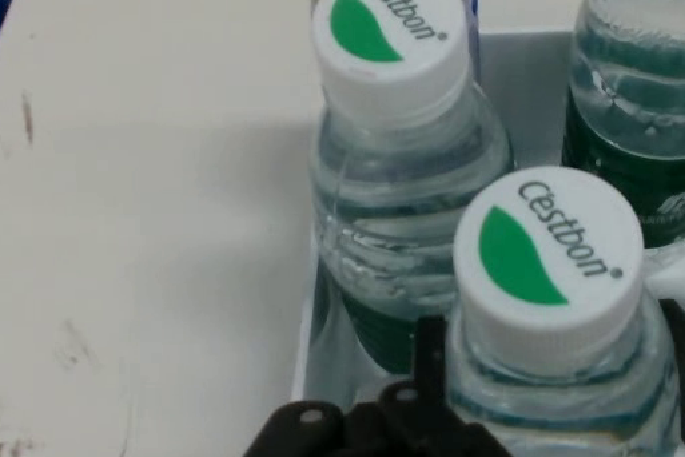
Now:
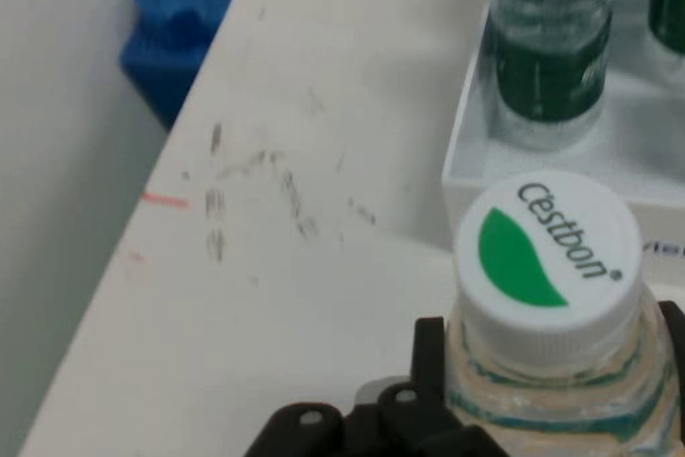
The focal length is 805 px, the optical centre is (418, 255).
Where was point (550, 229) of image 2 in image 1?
moved
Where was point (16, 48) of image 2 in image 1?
out of view
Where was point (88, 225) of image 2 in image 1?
out of view
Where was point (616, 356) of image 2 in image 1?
moved
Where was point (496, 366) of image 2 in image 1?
moved
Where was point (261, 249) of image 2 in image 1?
out of view
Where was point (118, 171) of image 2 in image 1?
out of view
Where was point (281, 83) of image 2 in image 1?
[21, 315]
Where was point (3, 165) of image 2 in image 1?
out of view
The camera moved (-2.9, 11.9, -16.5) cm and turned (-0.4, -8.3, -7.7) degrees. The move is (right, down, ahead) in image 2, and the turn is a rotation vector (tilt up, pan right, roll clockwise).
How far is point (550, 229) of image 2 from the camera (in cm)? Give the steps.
In image 1: it moved, so can't triangulate
Depth by eye ≈ 14.5 cm
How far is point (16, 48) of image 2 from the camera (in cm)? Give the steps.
In image 1: out of view, so can't triangulate
Depth by eye ≈ 59.3 cm
